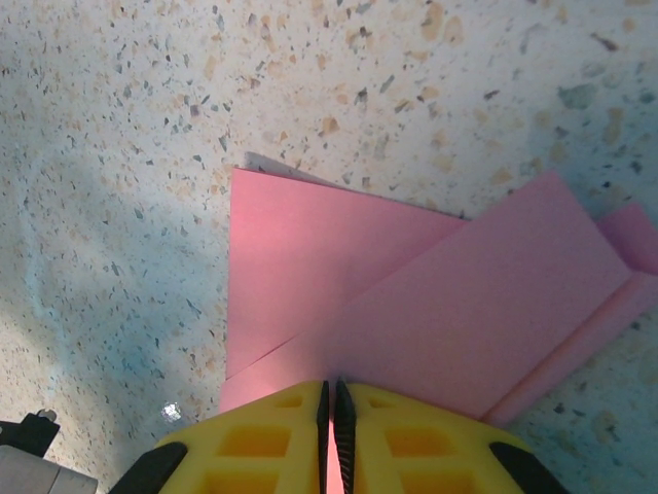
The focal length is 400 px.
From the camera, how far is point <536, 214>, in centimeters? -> 6.3 centimeters
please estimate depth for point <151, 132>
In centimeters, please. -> 11.2 centimeters
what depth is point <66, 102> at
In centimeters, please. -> 13.3 centimeters
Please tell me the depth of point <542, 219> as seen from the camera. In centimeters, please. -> 6.3 centimeters
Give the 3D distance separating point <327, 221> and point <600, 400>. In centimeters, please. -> 5.8 centimeters
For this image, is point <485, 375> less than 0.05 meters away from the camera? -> No
